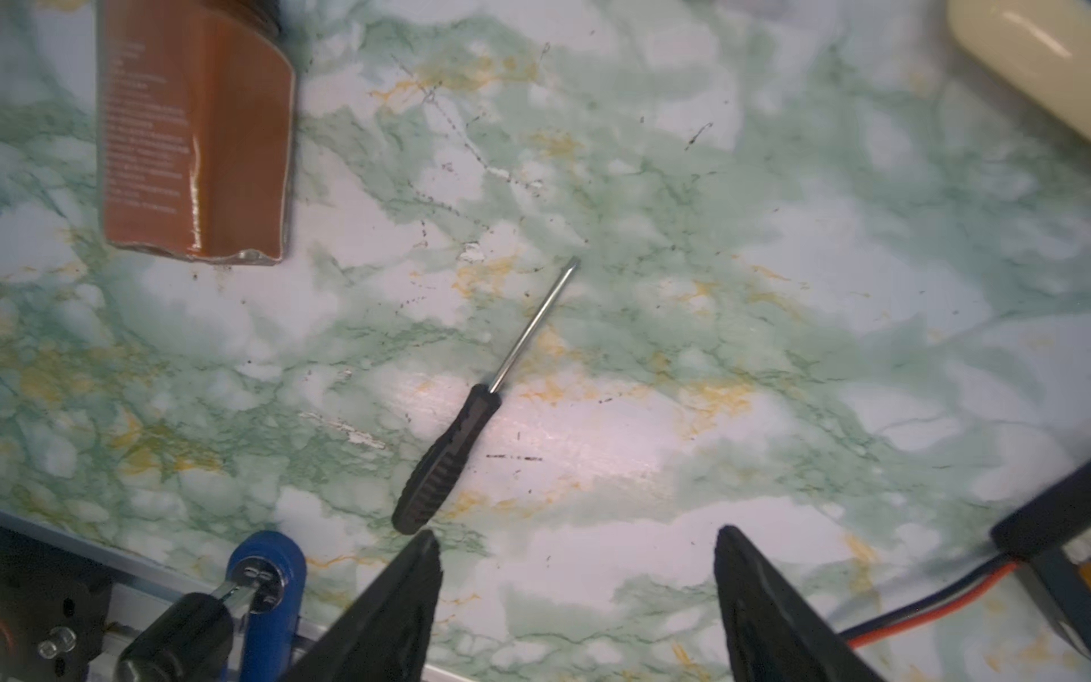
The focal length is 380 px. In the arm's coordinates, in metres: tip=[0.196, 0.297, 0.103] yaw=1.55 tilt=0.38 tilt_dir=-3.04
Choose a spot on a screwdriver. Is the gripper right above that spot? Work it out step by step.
Screwdriver: pixel (437, 472)
Going straight down, the gripper lands at: (571, 422)
Gap right in the image ~ -0.062 m
Gap up in the image ~ -0.018 m
Image right, in the arm's axes = (cos(yaw), sin(yaw)) = (cos(1.55), sin(1.55)) = (0.021, 1.000)
Image up, in the arm's axes = (-sin(yaw), cos(yaw)) = (-1.000, 0.021)
Move = gap right * image right + gap up * image up = -0.062 * (0.021, 1.000) + (-0.018) * (-1.000, 0.021) = (0.017, -0.062) m
Goal = tip + move = (0.196, 0.297) + (0.017, -0.062) = (0.213, 0.235) m
Length of the move = sqrt(0.017**2 + (-0.062)**2) = 0.064 m
Lined up (within 0.02 m)? 0.064 >= 0.02, so no
